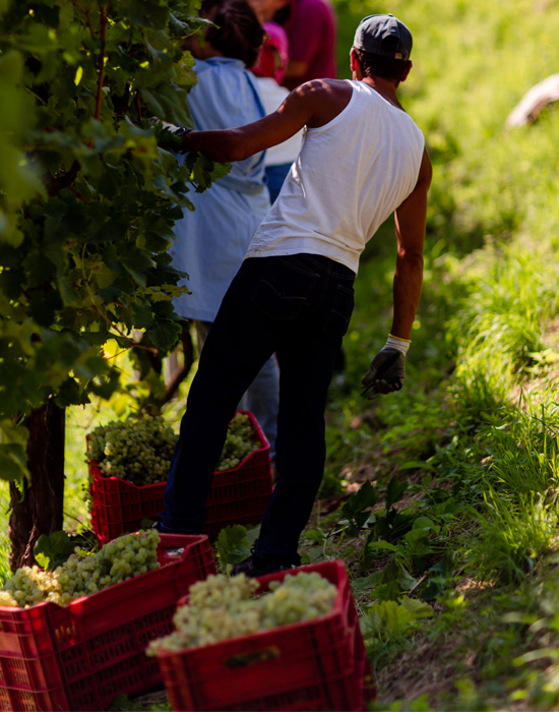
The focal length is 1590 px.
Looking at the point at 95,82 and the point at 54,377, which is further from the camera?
the point at 95,82

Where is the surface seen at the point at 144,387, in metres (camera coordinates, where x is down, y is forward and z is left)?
(0.14, 7.25, 0.62)

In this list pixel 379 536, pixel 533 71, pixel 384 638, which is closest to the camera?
pixel 384 638

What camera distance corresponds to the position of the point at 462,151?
49.2ft

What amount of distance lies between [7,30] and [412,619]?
77.1 inches

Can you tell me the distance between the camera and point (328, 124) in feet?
16.0

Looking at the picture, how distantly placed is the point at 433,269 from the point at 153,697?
7533 millimetres

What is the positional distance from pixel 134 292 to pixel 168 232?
328mm

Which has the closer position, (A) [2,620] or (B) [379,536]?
(A) [2,620]

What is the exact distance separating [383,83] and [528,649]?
6.84ft

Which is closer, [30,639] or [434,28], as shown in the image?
[30,639]

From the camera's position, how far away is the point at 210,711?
11.6ft

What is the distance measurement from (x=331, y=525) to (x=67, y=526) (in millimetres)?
1236

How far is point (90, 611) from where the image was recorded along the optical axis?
4.18 meters

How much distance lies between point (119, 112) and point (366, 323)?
6.81 m

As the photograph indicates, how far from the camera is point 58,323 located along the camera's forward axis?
16.1ft

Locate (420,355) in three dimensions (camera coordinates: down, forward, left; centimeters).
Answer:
(0, 995, -88)

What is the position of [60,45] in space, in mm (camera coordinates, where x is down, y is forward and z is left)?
(-755, 3857, 533)

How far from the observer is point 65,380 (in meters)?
4.28

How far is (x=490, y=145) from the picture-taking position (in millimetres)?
13898

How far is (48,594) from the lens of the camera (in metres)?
4.41

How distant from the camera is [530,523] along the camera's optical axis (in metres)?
4.84

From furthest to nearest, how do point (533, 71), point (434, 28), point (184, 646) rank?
1. point (434, 28)
2. point (533, 71)
3. point (184, 646)
